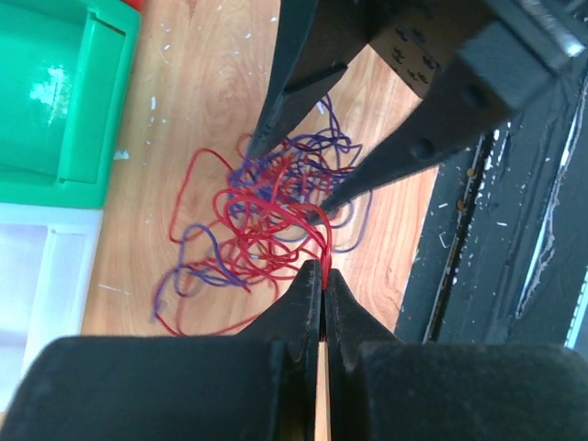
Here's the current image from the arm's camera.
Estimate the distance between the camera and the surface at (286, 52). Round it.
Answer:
6 in
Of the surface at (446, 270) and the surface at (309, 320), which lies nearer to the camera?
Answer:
the surface at (309, 320)
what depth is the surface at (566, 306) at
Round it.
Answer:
13 in
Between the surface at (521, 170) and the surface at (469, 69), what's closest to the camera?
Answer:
the surface at (469, 69)
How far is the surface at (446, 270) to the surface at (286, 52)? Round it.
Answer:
10 in
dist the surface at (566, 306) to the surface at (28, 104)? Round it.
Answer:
17 in
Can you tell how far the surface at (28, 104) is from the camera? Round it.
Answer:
11 in
